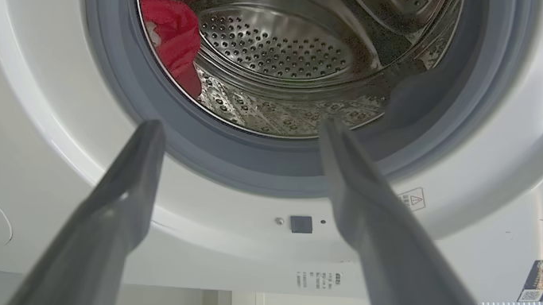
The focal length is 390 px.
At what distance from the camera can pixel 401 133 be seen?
37.3 centimetres

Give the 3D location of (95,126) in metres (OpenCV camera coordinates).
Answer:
(-0.175, -0.025, 0.380)

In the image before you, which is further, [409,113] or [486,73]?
[409,113]

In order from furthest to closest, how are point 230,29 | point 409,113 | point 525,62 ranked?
1. point 230,29
2. point 409,113
3. point 525,62

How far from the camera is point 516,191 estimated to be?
13.88 inches

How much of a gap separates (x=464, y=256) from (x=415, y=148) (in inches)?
4.88

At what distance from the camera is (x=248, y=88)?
0.75 m

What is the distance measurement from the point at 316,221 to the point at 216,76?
1.357 feet

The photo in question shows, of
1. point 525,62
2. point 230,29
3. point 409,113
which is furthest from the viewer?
point 230,29

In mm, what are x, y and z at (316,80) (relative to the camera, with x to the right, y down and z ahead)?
(88, -141, 762)

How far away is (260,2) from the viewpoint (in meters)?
0.70

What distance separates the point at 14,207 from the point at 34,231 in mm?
38

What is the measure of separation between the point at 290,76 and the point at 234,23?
0.15 metres

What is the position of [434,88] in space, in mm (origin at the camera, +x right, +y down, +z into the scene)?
(148, -59, 359)

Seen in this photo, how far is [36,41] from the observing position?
1.085 feet

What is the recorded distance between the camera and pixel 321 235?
425 millimetres

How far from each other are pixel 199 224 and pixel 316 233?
12.6 cm

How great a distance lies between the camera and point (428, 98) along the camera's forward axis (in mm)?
365

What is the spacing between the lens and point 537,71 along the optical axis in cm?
30.1

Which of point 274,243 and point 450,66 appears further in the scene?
point 274,243

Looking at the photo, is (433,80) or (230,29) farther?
(230,29)

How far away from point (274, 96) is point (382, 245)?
0.69m

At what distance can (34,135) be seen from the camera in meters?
0.37
